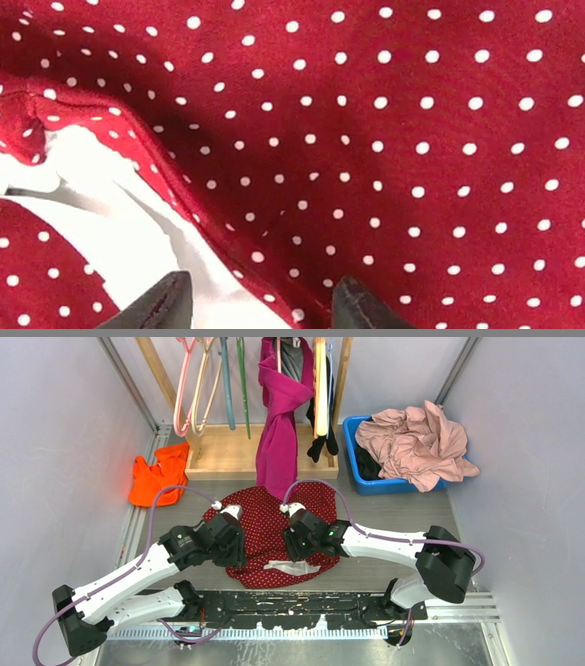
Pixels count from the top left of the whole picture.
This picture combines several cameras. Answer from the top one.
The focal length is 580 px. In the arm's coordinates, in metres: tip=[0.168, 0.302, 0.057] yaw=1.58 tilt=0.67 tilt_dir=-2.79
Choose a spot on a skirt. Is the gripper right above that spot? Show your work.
Skirt: pixel (510, 91)
Where the gripper would land: (285, 252)
Offset right in the image ≈ 0.060 m
Offset up in the image ≈ 0.049 m
Image right, in the arm's axes = (cos(yaw), sin(yaw)) = (cos(1.58), sin(1.58)) = (-0.009, 1.000)
Image up, in the arm's axes = (-sin(yaw), cos(yaw)) = (-1.000, -0.009)
Move = offset right · image right + offset up · image up = 0.060 · (-0.009, 1.000) + 0.049 · (-1.000, -0.009) = (-0.050, 0.060) m
Goal = tip + move = (0.168, 0.302) + (-0.050, 0.060) = (0.118, 0.362) m
Length of the move = √((-0.050)² + 0.060²) = 0.078 m
Lined up (within 0.02 m)? 0.078 ≥ 0.02, so no
